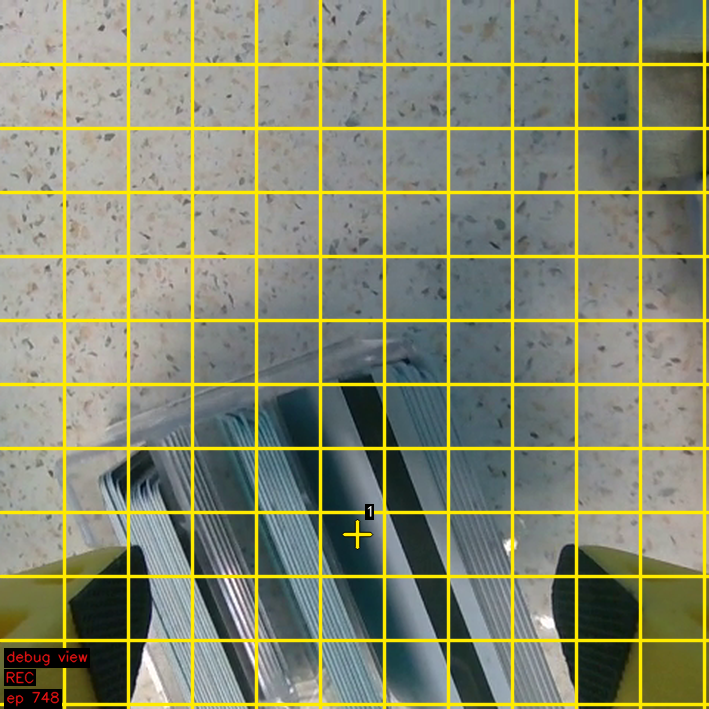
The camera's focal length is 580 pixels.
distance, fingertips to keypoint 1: 2 centimetres
